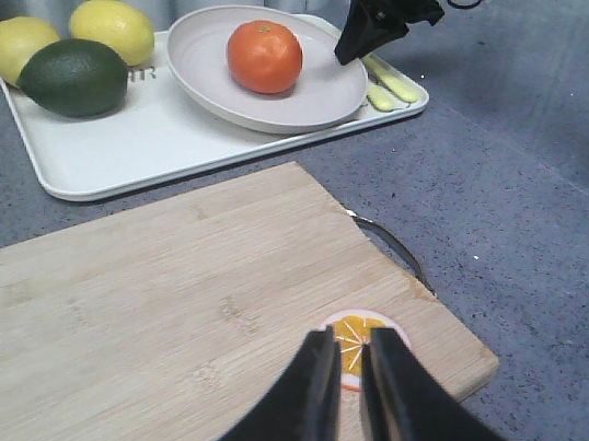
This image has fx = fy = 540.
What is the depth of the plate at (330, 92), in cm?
51.4
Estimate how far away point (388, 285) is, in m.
0.36
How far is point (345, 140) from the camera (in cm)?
51.6
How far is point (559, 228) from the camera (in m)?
0.45
